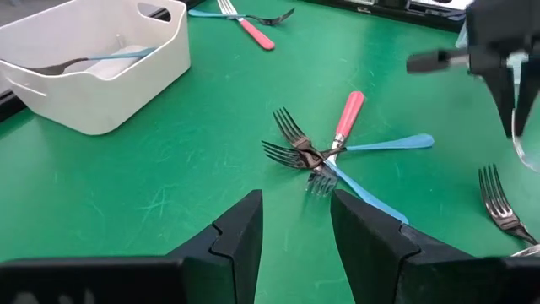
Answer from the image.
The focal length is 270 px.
Input: In the left-right direction, how far is the white bin at (85, 100) from the fingers? [meters]
Output: left 0.195m
Input: In the left-right direction, how far is the pink handle at (267, 43) from the fingers? [meters]
Output: left 0.021m
Input: how much further does the gripper need to advance to be level with the white bin at (85, 100)
[meters]
Output: about 0.171m
Input: Please report the up or down distance, in the wrist camera image, between the gripper's pointing line and the white bin at (85, 100). [meters]
Output: up 0.015m
